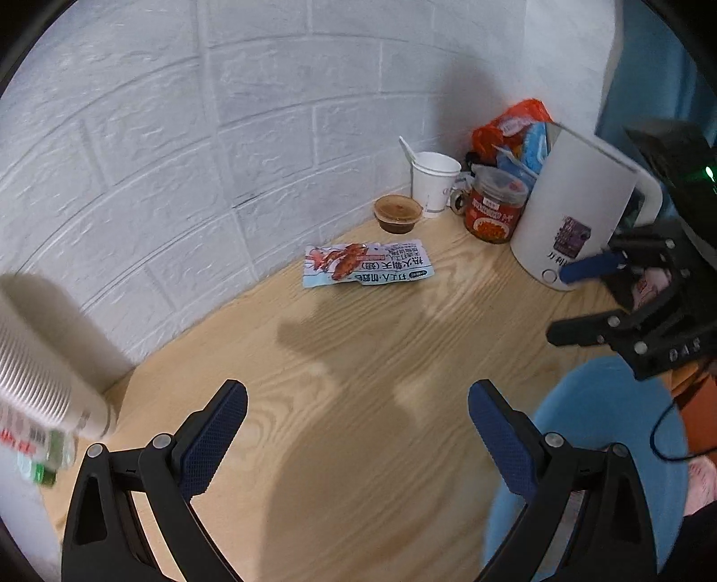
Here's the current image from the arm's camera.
I want the one farther from the camera, the spot at (260, 258) or the spot at (278, 381).
Answer:
the spot at (260, 258)
Figure out whether the spot at (150, 292) or the spot at (418, 344) is nearer the camera.
Answer:
the spot at (150, 292)
Compute the depth of the spot at (316, 163) in camera coordinates. Roughly is fine.
Answer:
about 264 mm
I want the one farther from the camera, the spot at (294, 219) or the spot at (387, 488).
Answer:
the spot at (294, 219)
How much is the distance from the spot at (387, 488) to the spot at (278, 381)? Roughly is fine.
Answer:
about 136 mm
Any idea how far the spot at (260, 258) is from the spot at (316, 163)? Roughly is fine.
Answer:
about 119 mm
From the spot at (418, 344), how far is the spot at (150, 292)? Roughly is fine.
Answer:
about 262 mm
